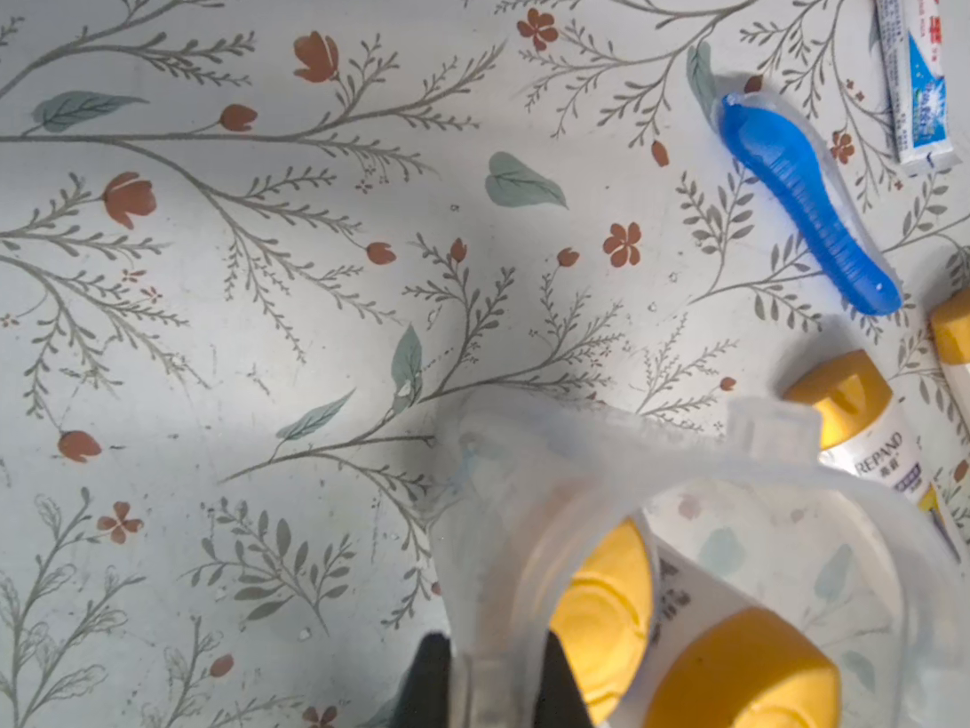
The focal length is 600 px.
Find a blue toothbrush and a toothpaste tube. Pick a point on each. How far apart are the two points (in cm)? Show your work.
Blue toothbrush: at (772, 142), depth ~ 22.4 cm
Toothpaste tube: at (908, 13), depth ~ 24.0 cm
Offset across the image ~ 8.2 cm
Depth offset = 24.0 - 22.4 = 1.6 cm
Total distance = sqrt(offset across the image**2 + depth offset**2) = sqrt(8.2**2 + 1.6**2) = 8.4 cm
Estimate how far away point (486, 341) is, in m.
0.22
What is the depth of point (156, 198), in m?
0.19
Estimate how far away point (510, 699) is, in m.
0.09
